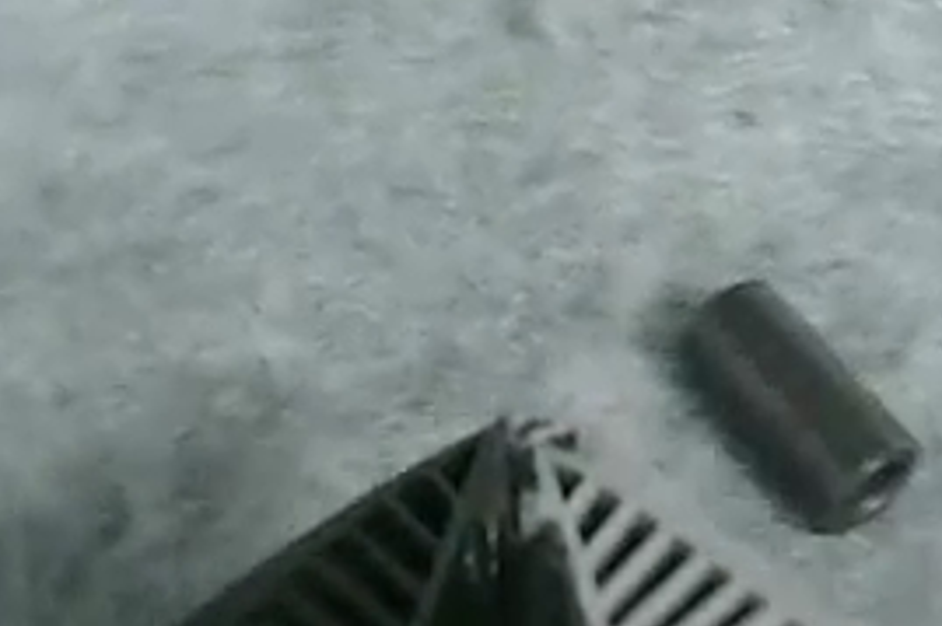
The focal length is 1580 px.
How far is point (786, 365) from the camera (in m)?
0.215
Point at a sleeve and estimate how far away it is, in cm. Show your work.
Position in the image: (800, 403)
Edges: (701, 309), (880, 506)
Apparent size = sqrt((880 - 701)**2 + (506 - 309)**2) = 266 px
Real size ~ 3.6 cm
Depth = focal length * real size / apparent size = 1580 * 3.6 / 266 = 21.4 cm
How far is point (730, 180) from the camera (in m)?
0.255
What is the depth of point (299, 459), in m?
0.219
